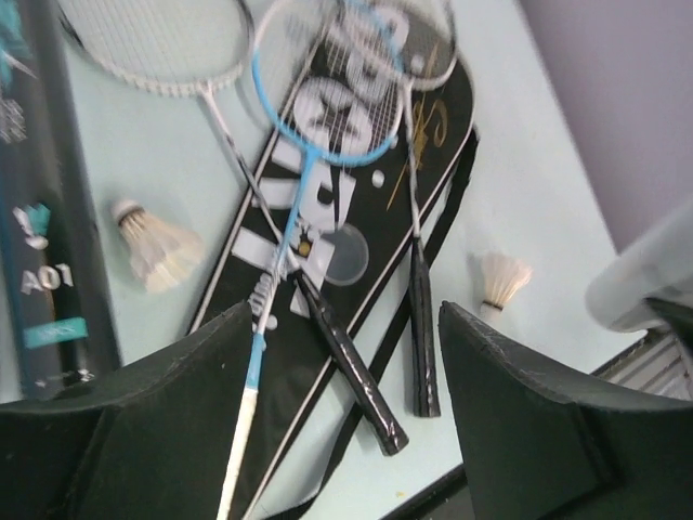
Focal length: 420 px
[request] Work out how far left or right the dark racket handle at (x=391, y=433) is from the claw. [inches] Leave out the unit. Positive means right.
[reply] +1.7
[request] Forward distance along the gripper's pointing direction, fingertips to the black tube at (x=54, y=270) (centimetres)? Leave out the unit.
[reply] 10.2
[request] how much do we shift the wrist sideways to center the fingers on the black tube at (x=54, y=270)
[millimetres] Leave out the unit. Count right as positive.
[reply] -205
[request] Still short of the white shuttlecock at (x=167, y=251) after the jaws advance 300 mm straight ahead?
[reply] No
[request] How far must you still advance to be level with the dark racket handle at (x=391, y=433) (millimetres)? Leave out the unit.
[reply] 53
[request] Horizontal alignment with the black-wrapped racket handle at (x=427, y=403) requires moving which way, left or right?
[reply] right
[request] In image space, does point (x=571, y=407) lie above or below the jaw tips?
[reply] Below
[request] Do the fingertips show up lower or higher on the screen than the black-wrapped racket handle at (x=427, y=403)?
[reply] Higher
